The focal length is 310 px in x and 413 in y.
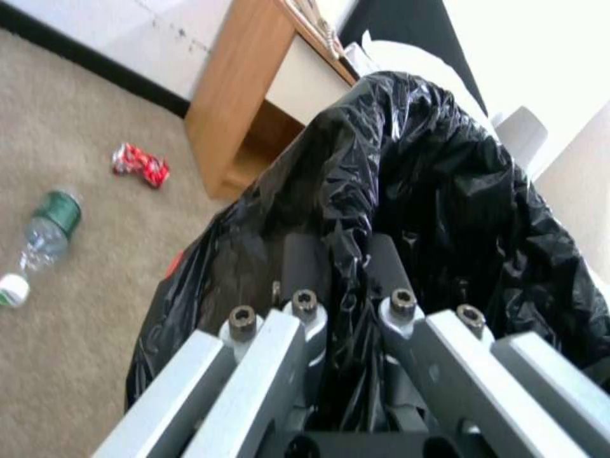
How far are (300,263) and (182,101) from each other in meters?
1.003

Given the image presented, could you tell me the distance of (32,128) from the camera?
61.3 centimetres

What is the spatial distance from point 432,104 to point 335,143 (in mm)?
71

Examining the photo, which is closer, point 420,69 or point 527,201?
point 527,201

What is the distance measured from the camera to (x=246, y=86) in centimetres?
83.7

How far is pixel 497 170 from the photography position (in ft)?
0.614

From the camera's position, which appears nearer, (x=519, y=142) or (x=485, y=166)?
(x=485, y=166)

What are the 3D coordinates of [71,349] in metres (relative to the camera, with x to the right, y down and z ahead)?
(-0.354, 0.140, 0.469)

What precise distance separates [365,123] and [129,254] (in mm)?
628

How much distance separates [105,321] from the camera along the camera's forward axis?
1.728 feet

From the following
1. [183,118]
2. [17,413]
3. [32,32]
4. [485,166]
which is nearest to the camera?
[485,166]

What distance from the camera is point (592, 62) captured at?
1701 millimetres

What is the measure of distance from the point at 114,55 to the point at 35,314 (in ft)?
1.999

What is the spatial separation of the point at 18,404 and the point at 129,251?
0.272m

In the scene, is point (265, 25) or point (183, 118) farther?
point (183, 118)

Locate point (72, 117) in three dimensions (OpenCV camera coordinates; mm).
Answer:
(-520, -185, 692)

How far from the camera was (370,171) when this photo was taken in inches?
5.07

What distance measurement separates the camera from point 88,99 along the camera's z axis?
2.443 feet

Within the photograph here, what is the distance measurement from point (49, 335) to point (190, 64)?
2.348 feet

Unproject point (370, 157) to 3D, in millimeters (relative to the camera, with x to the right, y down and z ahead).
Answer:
(29, -22, 132)

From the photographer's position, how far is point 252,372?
7.2 centimetres

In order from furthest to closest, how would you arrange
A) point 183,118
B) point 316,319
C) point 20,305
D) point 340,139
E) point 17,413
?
point 183,118
point 20,305
point 17,413
point 340,139
point 316,319

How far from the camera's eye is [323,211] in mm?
116
